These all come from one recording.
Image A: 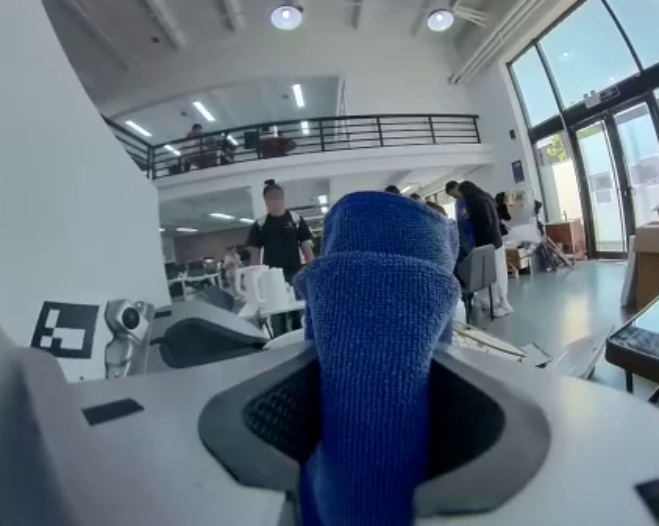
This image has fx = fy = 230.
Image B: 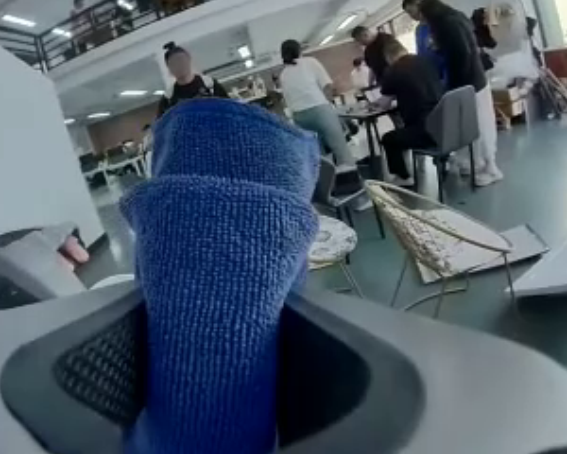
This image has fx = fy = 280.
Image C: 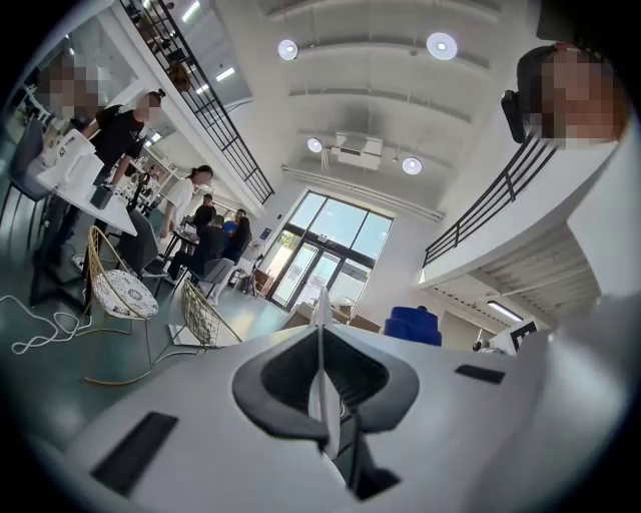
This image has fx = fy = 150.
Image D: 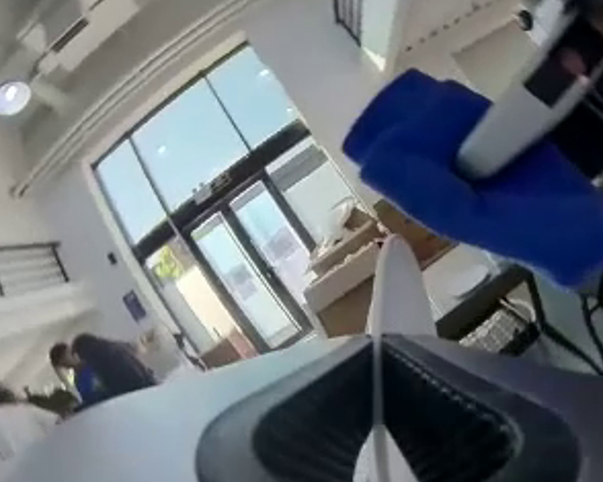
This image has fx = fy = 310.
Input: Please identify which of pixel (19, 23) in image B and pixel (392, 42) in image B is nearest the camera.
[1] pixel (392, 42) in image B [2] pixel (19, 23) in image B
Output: 1
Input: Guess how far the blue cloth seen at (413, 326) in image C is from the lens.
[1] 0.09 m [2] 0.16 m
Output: 2
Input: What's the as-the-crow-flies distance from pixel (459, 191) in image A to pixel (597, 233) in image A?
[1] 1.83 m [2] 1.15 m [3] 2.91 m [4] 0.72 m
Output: 3
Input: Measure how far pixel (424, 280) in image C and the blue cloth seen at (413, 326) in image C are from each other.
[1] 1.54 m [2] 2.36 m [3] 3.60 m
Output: 3
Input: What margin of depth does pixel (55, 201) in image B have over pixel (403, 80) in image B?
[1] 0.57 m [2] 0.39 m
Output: 2
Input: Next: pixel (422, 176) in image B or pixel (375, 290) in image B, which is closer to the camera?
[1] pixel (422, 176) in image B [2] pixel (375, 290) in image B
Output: 2
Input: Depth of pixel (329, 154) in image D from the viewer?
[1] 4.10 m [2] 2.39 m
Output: 1
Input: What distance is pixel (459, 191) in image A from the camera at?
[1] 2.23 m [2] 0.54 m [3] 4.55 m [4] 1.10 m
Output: 1
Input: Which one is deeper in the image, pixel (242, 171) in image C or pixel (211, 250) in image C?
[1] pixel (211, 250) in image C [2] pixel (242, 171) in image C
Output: 2
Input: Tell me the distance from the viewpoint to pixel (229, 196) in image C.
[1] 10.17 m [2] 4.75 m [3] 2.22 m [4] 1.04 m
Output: 2
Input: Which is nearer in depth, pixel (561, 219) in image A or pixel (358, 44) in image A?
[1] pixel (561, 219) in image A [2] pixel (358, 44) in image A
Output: 1
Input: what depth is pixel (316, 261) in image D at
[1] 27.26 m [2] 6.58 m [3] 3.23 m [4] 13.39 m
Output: 3
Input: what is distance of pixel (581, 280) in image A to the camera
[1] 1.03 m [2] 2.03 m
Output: 2
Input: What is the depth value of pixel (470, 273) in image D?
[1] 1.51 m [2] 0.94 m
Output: 2
